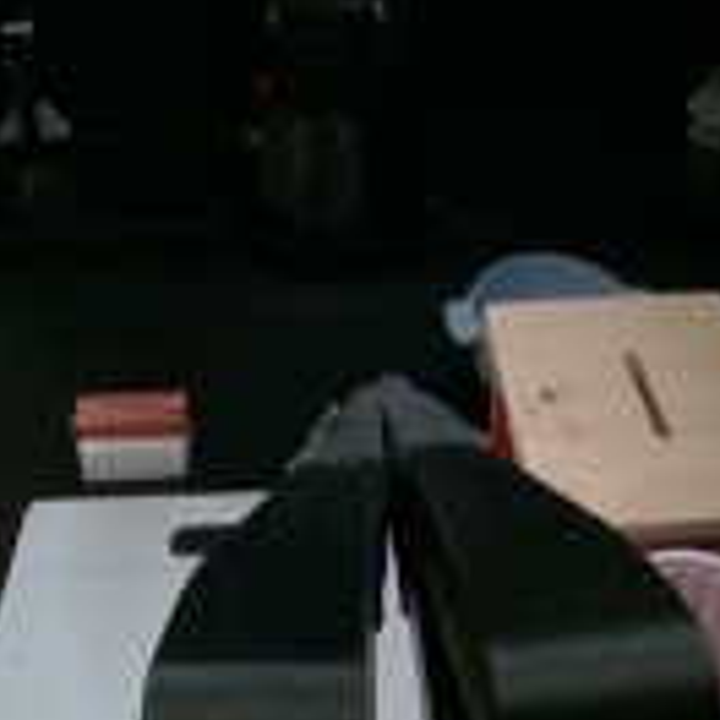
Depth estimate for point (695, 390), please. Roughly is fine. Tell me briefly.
Roughly 441 millimeters.
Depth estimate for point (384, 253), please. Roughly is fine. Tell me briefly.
Roughly 710 millimeters.
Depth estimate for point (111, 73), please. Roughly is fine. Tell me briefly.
Roughly 837 millimeters.
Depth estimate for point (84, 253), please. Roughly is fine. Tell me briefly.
Roughly 726 millimeters.
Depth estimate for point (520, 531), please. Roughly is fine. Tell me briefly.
Roughly 93 millimeters.
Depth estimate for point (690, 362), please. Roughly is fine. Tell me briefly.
Roughly 458 millimeters.
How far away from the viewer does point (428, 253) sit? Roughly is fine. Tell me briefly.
I'd estimate 739 millimeters.
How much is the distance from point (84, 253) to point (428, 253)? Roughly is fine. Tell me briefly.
They're about 296 millimeters apart.
